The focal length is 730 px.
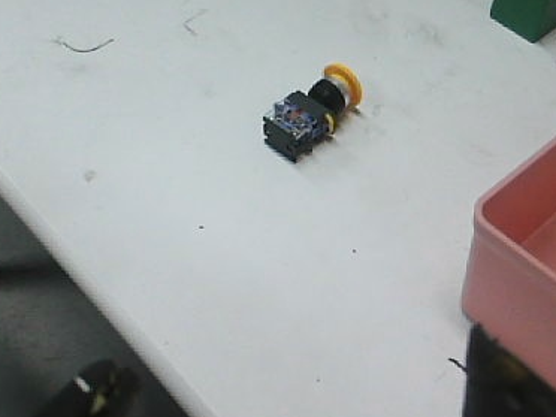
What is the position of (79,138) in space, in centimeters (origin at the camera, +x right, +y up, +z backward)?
(-14.9, 5.3, -55.5)

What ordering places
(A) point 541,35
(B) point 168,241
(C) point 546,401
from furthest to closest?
(A) point 541,35
(B) point 168,241
(C) point 546,401

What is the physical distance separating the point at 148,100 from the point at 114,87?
0.105 ft

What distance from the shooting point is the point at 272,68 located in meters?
0.606

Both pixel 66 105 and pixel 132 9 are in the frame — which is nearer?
pixel 66 105

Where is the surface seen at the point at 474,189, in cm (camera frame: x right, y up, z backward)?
(14.2, 1.4, -53.0)

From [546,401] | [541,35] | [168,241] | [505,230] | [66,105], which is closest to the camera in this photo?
[546,401]

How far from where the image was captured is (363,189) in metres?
0.531

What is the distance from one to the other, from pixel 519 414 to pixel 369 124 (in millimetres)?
490

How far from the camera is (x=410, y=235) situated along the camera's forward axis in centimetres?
50.6

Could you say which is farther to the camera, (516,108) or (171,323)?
(516,108)

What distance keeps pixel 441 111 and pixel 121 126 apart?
24.8 cm

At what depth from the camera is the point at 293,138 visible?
0.526 meters

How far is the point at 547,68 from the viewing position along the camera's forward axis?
23.76 inches

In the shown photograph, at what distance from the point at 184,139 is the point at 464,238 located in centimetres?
21.7

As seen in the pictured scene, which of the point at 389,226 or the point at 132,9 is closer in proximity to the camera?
the point at 389,226

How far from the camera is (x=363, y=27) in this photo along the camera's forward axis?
2.086 feet

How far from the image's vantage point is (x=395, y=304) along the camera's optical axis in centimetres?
47.3

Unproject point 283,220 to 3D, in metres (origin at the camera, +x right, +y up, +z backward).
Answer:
(0.004, -0.008, -0.512)

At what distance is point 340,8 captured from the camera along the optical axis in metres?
0.652

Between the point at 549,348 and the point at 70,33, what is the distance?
450mm

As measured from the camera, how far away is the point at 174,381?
0.444 metres
